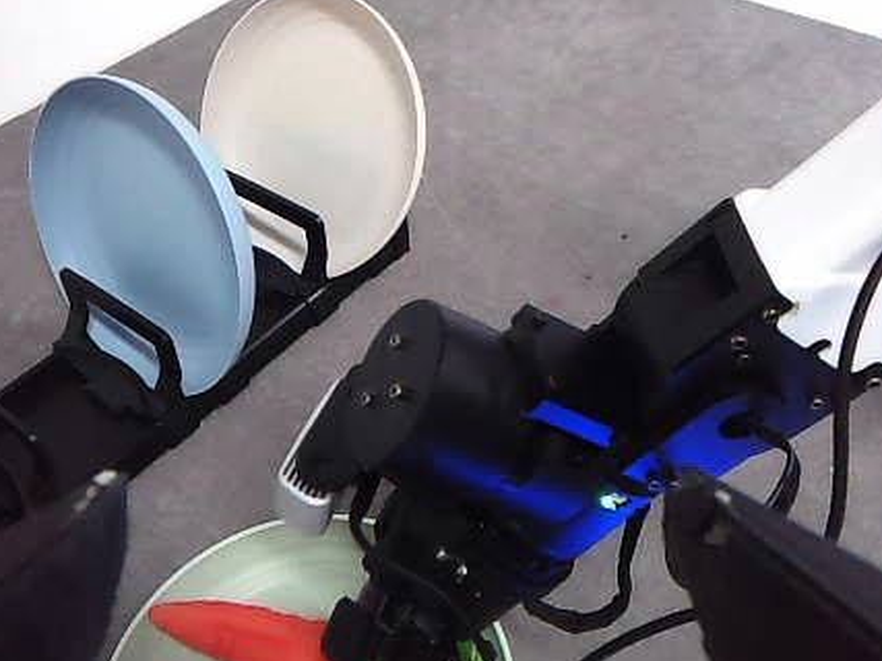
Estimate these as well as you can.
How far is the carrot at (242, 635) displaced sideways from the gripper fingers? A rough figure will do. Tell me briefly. Just about 0.08 m to the left.
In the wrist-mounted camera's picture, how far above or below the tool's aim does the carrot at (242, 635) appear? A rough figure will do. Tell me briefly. Estimate: 0.24 m down.
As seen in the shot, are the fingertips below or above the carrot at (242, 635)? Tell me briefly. In the shot, the fingertips are above the carrot at (242, 635).
